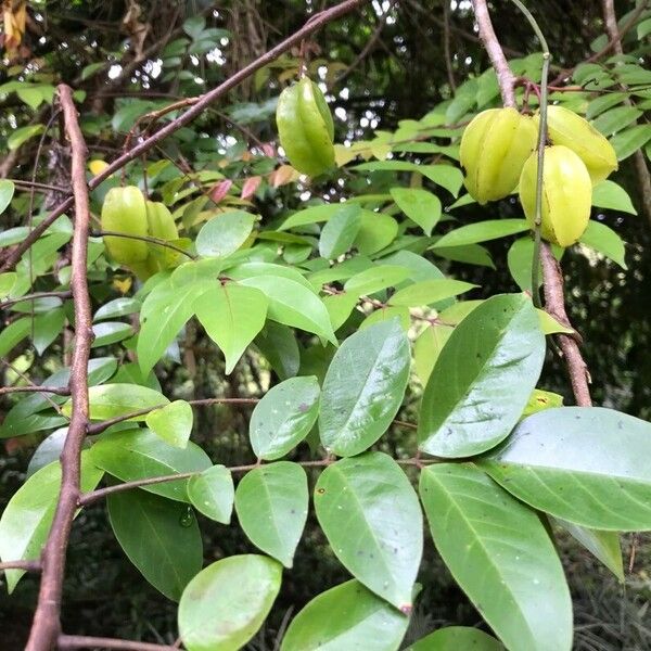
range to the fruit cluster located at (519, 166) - 29.8 in
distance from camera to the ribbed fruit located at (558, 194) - 27.8 in
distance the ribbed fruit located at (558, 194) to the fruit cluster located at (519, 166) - 2.4 in
